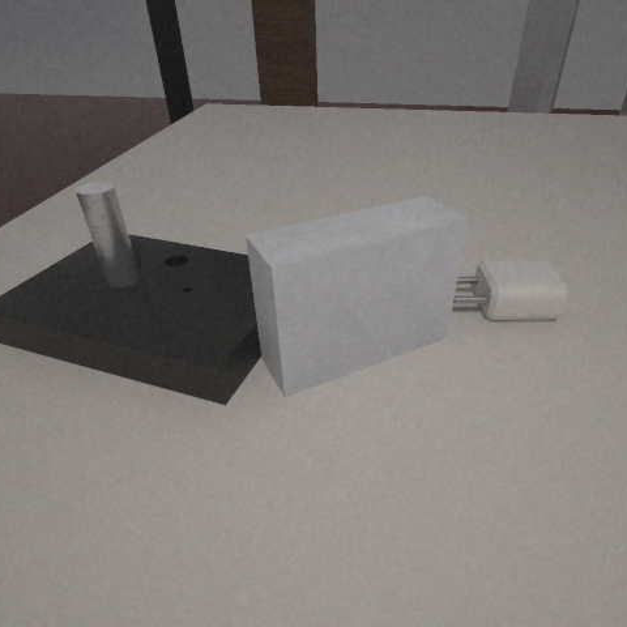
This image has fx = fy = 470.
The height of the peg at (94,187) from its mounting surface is 49 millimeters.
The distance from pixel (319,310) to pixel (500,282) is 105 millimeters.
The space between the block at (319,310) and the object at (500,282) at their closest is 12 millimeters.
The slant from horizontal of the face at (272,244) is 0°.
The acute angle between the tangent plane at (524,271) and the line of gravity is 90°.
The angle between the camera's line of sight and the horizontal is 36°.
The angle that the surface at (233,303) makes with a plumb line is 90°.
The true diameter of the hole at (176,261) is 13 millimeters.
